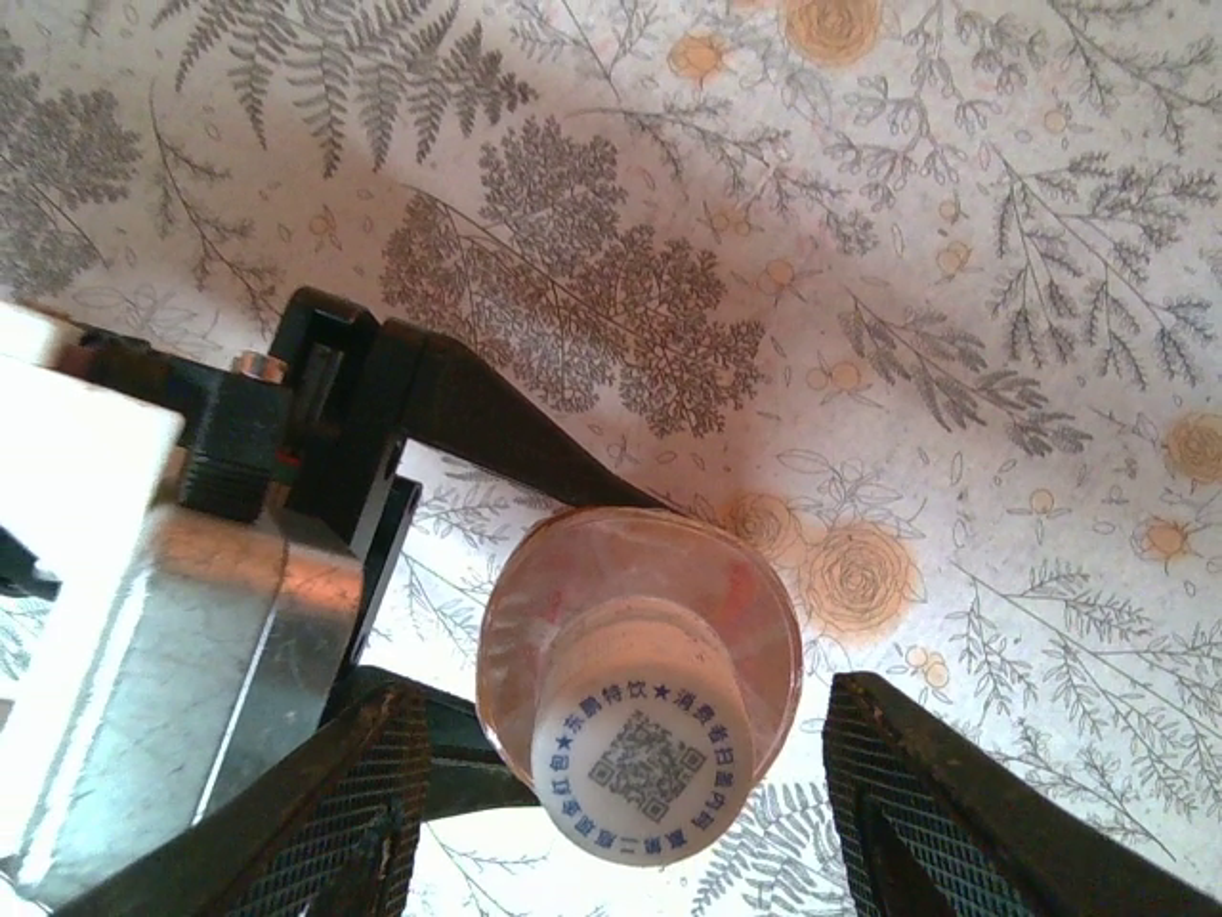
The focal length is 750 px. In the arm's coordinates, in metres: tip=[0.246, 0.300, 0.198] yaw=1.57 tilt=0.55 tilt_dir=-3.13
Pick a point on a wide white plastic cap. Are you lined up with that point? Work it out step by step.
Wide white plastic cap: pixel (642, 755)
Spot straight below the gripper: (629, 696)
Offset right in the image ≈ 0.002 m
Offset up in the image ≈ -0.009 m
Image right, in the arm's axes = (cos(yaw), sin(yaw)) = (cos(1.57), sin(1.57)) = (0.001, 1.000)
Image up, in the arm's axes = (-sin(yaw), cos(yaw)) = (-1.000, 0.001)
Move = offset right * image right + offset up * image up = 0.002 * (0.001, 1.000) + (-0.009) * (-1.000, 0.001) = (0.009, 0.002) m
Target = tip + move = (0.246, 0.300) + (0.009, 0.002) = (0.255, 0.302) m
Length of the move = sqrt(0.009^2 + 0.002^2) = 0.009 m
Lined up (within 0.02 m)? 0.009 < 0.02, so yes
